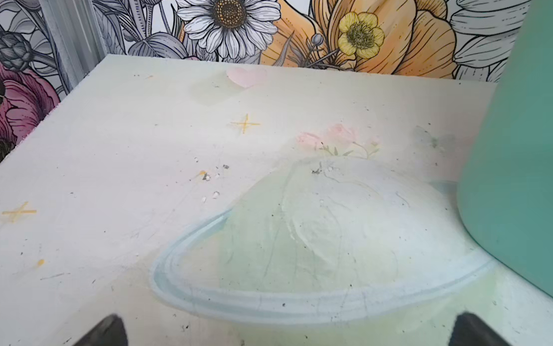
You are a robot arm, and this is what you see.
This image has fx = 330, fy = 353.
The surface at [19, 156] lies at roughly 30.9cm from the camera.
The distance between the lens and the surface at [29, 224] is 26.0cm.
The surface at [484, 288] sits 22.7cm from the camera.
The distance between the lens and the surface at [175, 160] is 30.9cm.
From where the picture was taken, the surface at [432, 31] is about 40.0cm away.
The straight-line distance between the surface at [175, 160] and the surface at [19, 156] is 13.6cm.
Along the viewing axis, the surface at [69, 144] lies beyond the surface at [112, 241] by 7.0cm.
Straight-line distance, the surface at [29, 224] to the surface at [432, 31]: 44.9cm.
